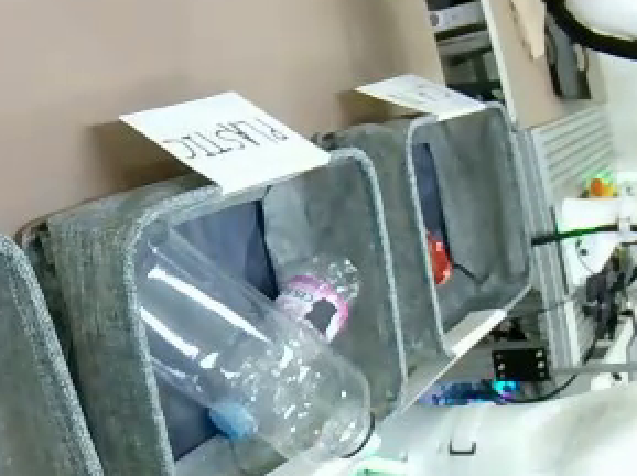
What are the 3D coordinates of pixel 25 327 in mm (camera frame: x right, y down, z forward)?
(-149, 44, 384)

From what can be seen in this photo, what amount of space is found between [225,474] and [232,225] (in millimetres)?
217

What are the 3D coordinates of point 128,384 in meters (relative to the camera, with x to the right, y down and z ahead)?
(-0.110, 0.085, 0.450)

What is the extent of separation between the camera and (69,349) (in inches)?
18.63

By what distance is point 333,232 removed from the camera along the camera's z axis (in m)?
0.764

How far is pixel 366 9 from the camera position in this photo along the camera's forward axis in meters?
1.018

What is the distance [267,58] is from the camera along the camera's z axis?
786mm

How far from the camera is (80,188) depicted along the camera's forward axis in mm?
541

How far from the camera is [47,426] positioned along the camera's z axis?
0.392 metres

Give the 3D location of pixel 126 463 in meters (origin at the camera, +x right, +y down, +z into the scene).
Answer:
(-0.116, 0.137, 0.460)

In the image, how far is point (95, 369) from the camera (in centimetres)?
46.1

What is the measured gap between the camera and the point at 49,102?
0.535 m

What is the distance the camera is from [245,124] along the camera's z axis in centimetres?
64.8
